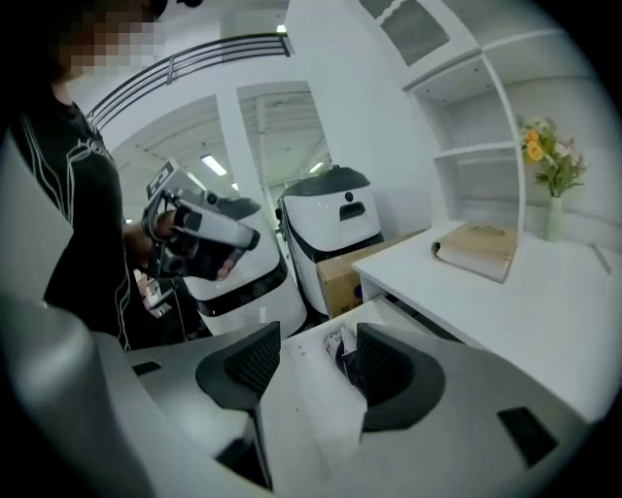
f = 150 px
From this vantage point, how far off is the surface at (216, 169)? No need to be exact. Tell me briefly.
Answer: 242 centimeters, roughly.
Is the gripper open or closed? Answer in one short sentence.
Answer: The gripper is open.
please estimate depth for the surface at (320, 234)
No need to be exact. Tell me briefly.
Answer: Estimated at 76 centimeters.
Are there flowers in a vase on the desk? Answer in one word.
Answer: Yes
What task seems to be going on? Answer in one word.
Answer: Demonstration
